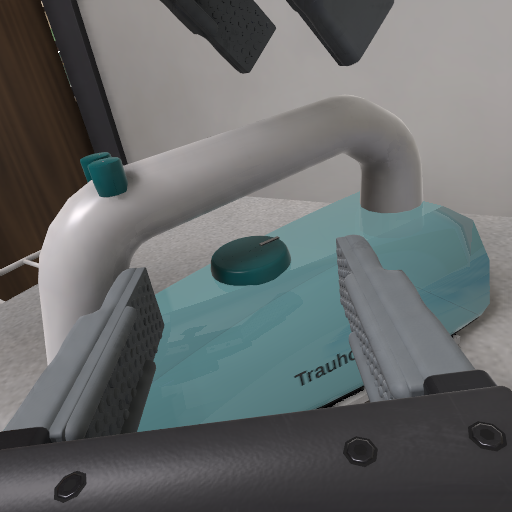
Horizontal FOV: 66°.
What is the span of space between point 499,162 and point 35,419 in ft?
1.544

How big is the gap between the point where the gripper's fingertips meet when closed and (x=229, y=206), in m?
0.364

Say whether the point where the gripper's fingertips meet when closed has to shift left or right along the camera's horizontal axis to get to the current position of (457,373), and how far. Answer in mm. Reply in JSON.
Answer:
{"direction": "right", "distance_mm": 43}

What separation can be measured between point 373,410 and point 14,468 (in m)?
0.058

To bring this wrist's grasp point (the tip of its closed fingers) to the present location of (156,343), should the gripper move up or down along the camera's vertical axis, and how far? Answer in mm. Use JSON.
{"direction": "down", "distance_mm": 22}

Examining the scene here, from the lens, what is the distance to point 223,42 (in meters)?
0.193

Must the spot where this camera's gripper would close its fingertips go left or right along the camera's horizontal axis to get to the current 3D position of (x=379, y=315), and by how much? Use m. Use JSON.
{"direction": "right", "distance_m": 0.035}

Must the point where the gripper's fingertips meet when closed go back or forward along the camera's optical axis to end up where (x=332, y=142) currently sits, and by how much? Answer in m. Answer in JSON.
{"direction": "forward", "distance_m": 0.036}

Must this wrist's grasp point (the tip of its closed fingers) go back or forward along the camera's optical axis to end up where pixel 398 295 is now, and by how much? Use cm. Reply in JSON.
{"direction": "back", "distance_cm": 4.8}

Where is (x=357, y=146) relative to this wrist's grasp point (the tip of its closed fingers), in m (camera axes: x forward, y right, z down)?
(0.051, 0.056, -0.067)

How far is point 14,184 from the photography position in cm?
68.9

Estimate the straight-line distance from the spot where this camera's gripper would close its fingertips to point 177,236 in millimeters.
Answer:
309

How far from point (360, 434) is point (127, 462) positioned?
0.036 meters

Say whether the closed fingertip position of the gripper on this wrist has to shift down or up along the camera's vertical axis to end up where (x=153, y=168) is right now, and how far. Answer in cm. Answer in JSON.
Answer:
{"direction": "up", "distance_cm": 4.5}

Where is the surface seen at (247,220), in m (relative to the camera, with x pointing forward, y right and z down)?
(0.457, -0.010, -0.041)

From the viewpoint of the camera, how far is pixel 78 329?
4.54 inches

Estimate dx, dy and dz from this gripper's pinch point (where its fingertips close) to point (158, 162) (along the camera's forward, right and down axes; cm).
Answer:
(0.3, -3.4, -4.8)

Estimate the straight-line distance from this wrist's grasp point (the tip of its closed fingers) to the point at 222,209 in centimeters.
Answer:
35.8

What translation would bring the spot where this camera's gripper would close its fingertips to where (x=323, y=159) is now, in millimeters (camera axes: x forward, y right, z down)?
(43, 38, -59)

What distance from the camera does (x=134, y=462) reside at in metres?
0.061
